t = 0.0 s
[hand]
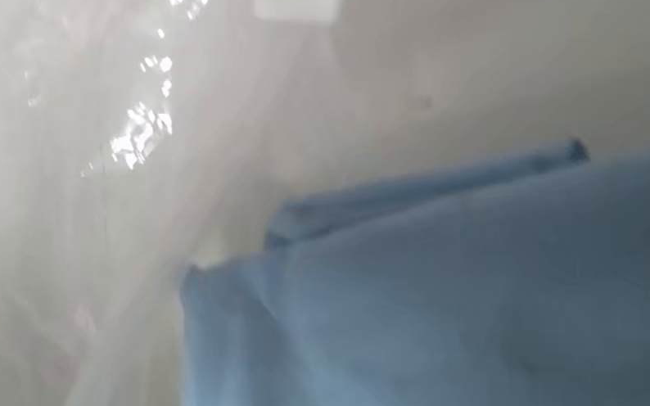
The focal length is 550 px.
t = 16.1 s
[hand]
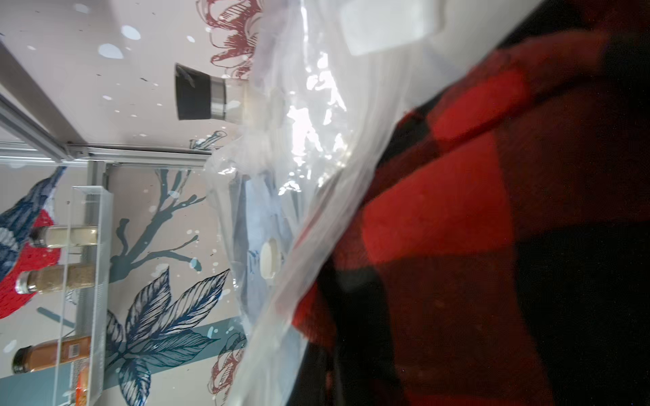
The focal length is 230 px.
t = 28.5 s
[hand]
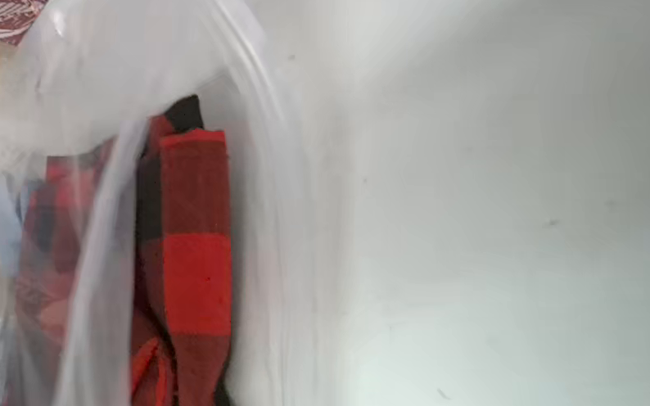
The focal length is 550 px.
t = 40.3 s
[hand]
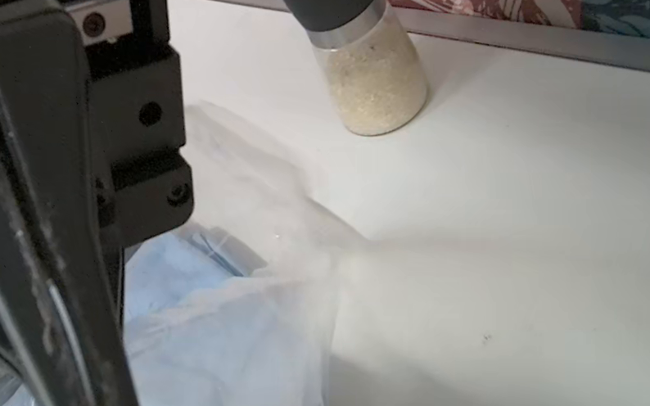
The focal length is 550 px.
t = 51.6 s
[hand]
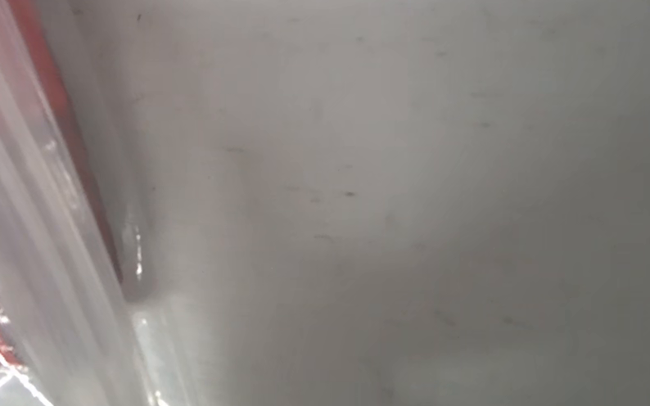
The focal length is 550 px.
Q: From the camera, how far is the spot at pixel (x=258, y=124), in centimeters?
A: 11.1 cm
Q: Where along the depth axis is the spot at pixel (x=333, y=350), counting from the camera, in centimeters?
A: 11.6 cm
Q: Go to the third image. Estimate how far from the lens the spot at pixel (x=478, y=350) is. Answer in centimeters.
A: 19.3 cm
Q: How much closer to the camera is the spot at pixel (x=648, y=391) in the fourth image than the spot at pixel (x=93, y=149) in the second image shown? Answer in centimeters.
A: 30.1 cm
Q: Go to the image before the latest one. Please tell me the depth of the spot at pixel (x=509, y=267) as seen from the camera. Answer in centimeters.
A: 34.0 cm
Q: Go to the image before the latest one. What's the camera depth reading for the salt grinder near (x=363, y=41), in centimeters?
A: 37.0 cm
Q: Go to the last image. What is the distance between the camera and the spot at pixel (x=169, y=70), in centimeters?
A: 10.9 cm
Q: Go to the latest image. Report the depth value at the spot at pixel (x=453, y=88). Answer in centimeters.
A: 11.1 cm
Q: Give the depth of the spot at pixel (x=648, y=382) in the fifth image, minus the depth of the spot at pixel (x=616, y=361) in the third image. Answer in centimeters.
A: -5.8 cm
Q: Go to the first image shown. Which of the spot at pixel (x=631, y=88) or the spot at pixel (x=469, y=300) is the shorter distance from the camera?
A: The spot at pixel (x=469, y=300)
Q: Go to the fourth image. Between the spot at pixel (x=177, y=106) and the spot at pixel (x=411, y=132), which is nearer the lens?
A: The spot at pixel (x=177, y=106)
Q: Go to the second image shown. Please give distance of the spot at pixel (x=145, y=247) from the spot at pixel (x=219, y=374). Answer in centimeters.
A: 39.2 cm
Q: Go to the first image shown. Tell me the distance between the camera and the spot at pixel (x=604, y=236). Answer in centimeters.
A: 13.0 cm
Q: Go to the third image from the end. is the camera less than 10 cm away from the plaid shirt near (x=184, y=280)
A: No
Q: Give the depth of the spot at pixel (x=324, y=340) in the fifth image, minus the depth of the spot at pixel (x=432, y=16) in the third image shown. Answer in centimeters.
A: -10.8 cm
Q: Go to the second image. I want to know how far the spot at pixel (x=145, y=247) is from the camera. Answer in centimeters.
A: 62.6 cm
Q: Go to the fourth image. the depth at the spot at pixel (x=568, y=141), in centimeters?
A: 37.4 cm
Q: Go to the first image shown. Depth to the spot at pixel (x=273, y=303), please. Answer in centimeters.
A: 14.4 cm
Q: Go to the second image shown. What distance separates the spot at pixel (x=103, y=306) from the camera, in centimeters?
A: 51.9 cm
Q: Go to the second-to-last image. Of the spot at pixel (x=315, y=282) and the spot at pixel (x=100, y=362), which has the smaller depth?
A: The spot at pixel (x=100, y=362)
